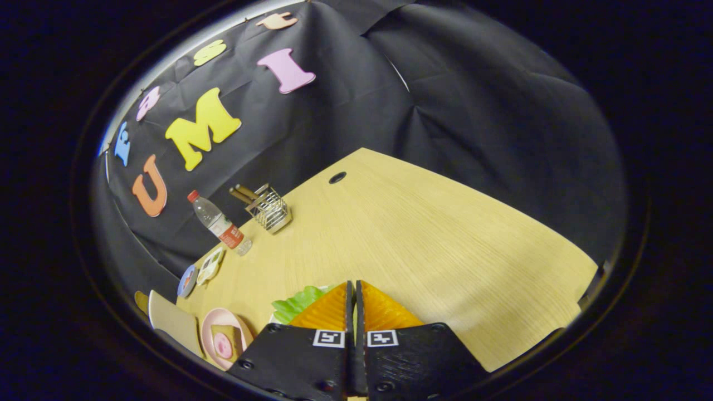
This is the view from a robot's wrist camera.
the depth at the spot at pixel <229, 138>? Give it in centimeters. 56.1cm
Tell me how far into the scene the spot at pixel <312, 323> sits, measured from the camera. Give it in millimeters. 76mm
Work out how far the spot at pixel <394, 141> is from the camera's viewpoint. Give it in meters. 0.801m
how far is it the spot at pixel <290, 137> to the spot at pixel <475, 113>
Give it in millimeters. 729mm
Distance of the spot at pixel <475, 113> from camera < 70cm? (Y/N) Y
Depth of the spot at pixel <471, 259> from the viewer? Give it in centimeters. 16.1cm
